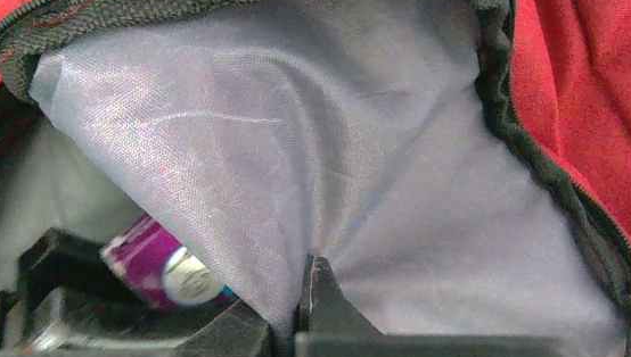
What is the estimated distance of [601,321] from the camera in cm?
22.7

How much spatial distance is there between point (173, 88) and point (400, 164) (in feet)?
0.323

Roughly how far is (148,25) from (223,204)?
5.3 cm

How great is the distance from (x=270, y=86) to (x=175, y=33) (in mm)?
30

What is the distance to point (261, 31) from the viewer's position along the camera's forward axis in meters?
0.155

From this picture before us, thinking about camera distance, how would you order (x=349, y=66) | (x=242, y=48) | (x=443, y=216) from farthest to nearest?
(x=443, y=216) → (x=349, y=66) → (x=242, y=48)

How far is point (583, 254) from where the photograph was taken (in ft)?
0.778

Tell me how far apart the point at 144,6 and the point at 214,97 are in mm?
29

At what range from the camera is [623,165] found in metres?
0.276

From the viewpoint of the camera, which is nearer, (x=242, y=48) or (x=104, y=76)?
(x=104, y=76)

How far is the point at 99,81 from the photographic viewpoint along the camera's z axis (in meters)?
0.126

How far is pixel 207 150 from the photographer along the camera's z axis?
12.6 centimetres

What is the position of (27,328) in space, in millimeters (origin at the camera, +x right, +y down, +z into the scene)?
(-85, 44, 144)

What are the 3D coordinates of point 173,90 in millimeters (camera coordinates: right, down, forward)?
(-37, -23, 130)

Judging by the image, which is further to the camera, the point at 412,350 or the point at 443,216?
the point at 443,216

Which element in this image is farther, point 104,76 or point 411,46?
point 411,46

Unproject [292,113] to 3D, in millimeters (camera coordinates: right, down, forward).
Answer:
(-7, -20, 152)

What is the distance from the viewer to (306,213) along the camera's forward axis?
145 millimetres

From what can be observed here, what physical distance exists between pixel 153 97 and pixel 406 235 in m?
0.114

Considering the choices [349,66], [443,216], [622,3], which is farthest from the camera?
[622,3]

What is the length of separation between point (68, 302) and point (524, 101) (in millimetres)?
227

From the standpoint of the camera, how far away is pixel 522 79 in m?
0.255

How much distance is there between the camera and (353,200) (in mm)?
173
